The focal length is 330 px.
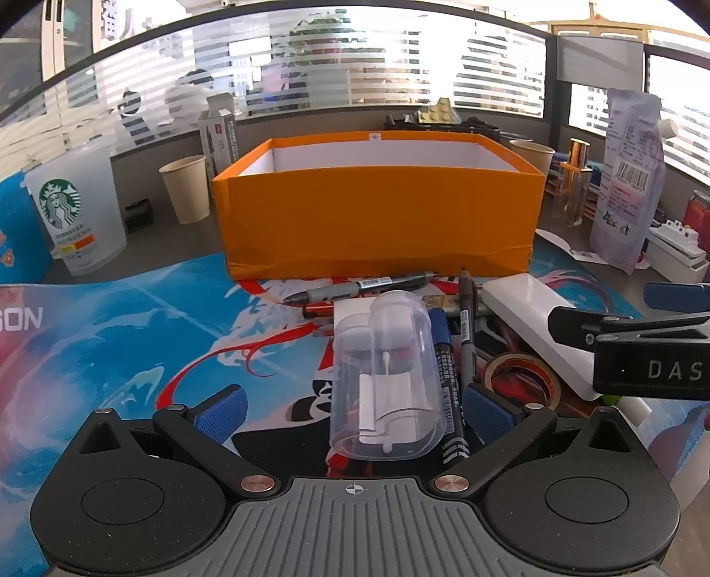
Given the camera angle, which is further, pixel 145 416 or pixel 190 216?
pixel 190 216

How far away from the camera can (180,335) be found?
248 millimetres

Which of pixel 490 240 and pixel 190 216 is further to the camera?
pixel 190 216

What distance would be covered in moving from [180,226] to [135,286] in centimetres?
16.4

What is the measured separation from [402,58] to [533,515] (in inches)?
25.26

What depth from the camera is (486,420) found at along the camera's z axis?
10.8cm

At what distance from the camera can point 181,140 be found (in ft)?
1.521

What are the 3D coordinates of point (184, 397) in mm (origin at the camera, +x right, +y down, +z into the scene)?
(-116, 62, 198)

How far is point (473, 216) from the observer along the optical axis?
25.3 centimetres

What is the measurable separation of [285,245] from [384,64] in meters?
0.437

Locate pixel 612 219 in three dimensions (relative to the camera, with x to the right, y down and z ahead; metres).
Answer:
(0.300, -0.102, 0.293)

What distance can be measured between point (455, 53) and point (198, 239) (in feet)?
1.835

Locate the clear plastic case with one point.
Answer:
(386,377)

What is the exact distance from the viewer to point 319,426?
18.2 cm

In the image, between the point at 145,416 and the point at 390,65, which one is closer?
the point at 145,416

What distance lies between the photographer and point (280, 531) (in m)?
0.047

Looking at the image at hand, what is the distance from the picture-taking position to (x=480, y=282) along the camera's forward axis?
0.283m

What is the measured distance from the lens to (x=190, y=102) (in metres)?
0.436
